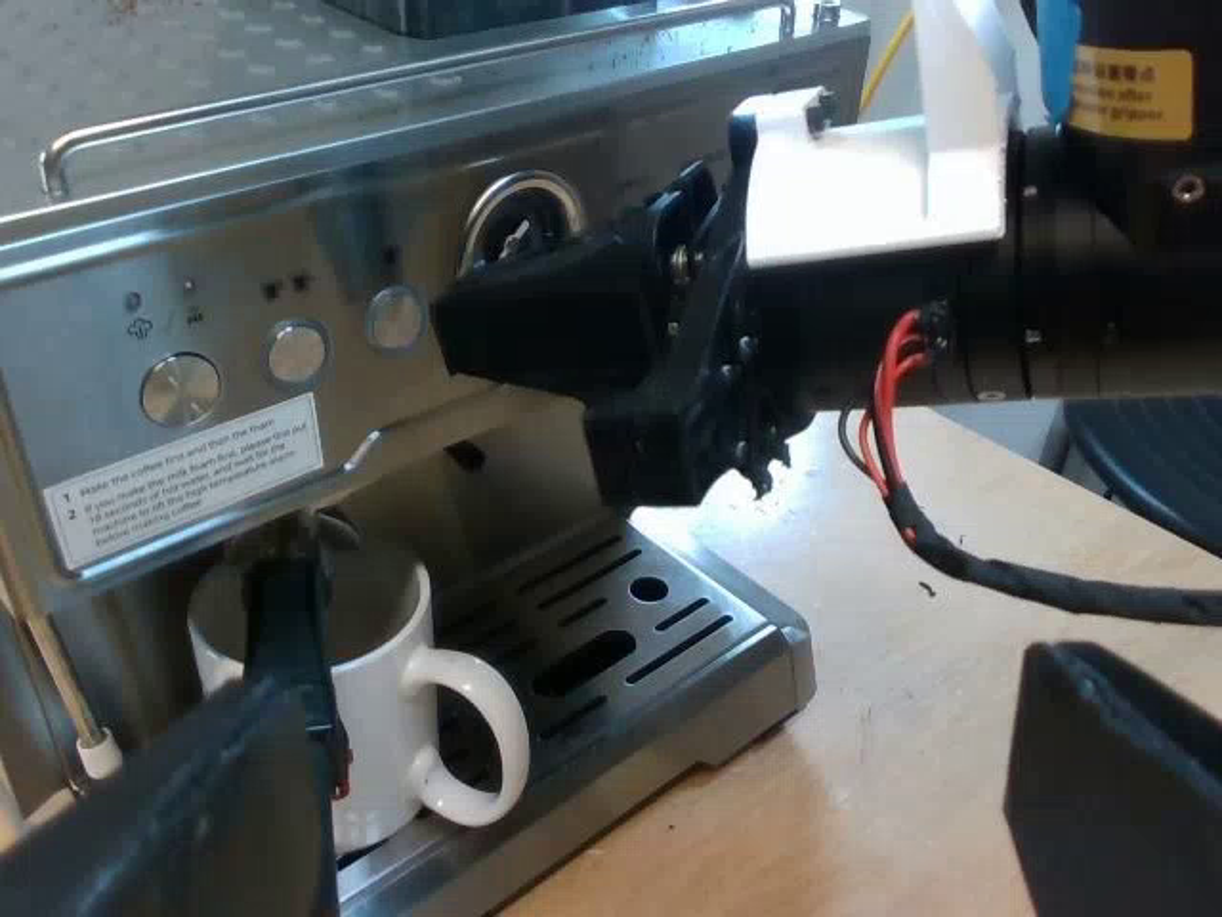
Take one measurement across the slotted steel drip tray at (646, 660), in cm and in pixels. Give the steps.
True size ≈ 12.6 cm
Opposite edges: (463, 593), (610, 824)
Size in the image = √((610 − 463)² + (824 − 593)²) = 274 px
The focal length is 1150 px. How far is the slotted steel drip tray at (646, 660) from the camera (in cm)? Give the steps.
Distance from the camera = focal length × true size ÷ size in the image = 1150 × 12.6 ÷ 274 = 52.9 cm
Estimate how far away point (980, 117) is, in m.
0.217
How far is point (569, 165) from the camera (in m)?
0.329
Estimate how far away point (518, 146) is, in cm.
31.3
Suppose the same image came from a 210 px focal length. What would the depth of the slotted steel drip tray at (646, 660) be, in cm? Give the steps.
Distance from the camera = focal length × true size ÷ size in the image = 210 × 12.6 ÷ 274 = 9.7 cm
